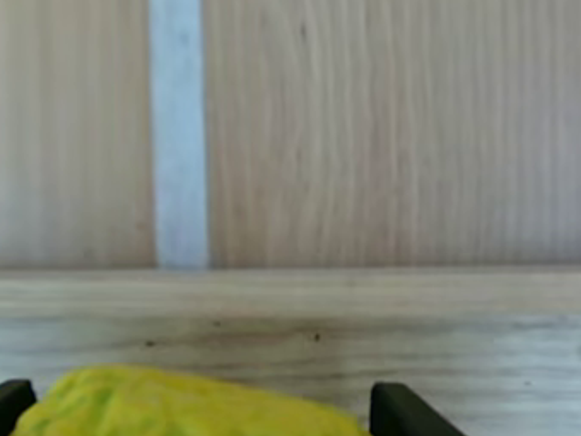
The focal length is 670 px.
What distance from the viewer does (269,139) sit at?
153 mm

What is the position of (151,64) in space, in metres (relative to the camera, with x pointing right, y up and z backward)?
(-0.032, 0.036, -0.154)

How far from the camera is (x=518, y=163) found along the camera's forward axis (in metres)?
0.150

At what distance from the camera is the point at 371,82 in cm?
15.2

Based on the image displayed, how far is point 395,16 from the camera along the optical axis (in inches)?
5.97

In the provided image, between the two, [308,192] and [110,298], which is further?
[308,192]

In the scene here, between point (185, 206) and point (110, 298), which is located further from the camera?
point (185, 206)

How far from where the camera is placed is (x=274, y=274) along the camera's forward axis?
130mm

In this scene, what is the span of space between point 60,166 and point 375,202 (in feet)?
0.242

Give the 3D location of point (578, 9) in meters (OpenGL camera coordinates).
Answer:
(0.065, 0.047, -0.150)

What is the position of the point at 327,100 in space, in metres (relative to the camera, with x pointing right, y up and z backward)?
(0.008, 0.027, -0.152)

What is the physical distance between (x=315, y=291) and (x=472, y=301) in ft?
0.099

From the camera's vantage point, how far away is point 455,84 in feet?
0.495

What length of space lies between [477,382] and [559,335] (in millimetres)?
20

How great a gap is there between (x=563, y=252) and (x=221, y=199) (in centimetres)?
7.8

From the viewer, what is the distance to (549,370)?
14.1 cm

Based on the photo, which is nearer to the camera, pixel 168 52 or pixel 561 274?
pixel 561 274

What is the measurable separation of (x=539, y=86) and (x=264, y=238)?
71mm

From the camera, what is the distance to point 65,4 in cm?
15.5

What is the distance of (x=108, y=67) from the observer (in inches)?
6.07

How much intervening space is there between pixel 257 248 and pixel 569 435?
0.259 feet
